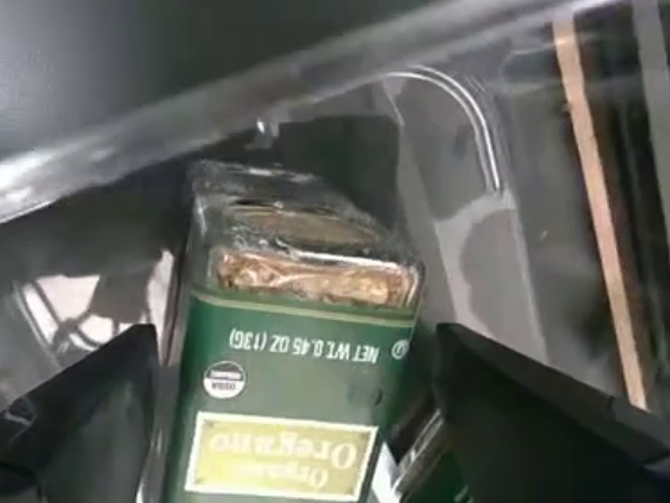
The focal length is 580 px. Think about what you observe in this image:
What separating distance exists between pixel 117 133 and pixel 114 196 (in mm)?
15

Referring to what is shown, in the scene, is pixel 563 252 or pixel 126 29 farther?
pixel 563 252

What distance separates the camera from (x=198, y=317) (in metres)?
0.083

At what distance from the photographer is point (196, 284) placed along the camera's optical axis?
0.276 ft

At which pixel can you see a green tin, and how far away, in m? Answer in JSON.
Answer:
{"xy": [295, 367], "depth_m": 0.088}

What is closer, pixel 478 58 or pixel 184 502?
pixel 184 502

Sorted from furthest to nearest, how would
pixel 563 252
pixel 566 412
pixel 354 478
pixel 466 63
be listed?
1. pixel 563 252
2. pixel 466 63
3. pixel 354 478
4. pixel 566 412

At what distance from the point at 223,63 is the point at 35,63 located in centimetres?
4.1

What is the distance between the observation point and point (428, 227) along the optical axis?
0.501ft

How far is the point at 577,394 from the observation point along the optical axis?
0.081m

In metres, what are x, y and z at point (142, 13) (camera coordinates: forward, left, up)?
(0.122, 0.042, 0.052)

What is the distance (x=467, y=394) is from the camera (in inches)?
3.79

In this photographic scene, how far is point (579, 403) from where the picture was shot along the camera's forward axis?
78mm

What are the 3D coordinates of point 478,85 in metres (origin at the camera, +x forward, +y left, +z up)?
(0.147, -0.034, 0.040)

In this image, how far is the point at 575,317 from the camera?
17.4 centimetres

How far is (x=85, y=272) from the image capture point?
0.134 m

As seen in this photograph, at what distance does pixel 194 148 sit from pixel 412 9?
0.059 m

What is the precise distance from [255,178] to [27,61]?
5.5 cm
